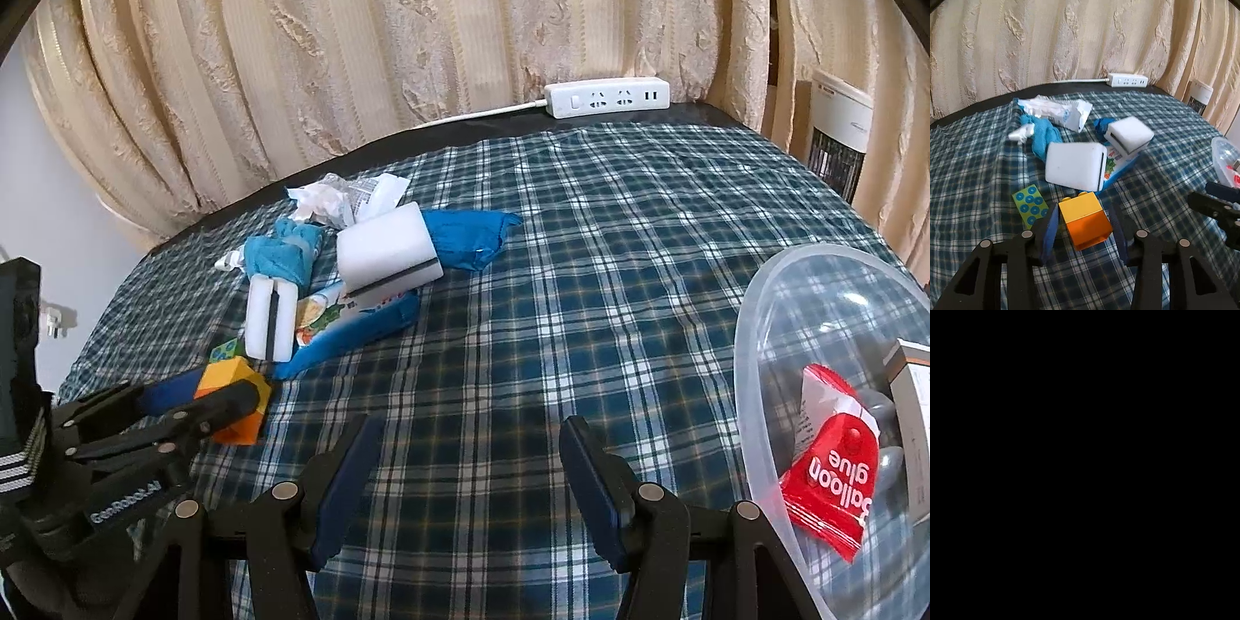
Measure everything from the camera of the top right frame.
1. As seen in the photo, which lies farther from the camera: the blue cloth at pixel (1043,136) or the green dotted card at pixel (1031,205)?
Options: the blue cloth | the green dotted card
the blue cloth
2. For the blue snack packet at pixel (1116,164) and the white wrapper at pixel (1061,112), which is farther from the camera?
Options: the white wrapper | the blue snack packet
the white wrapper
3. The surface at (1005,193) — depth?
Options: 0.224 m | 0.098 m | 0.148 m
0.148 m
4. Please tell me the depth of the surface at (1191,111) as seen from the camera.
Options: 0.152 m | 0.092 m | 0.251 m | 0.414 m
0.414 m
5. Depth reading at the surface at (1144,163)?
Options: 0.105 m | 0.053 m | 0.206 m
0.206 m
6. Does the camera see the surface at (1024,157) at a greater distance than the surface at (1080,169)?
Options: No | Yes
Yes
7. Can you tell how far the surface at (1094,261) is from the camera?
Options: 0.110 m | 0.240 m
0.110 m
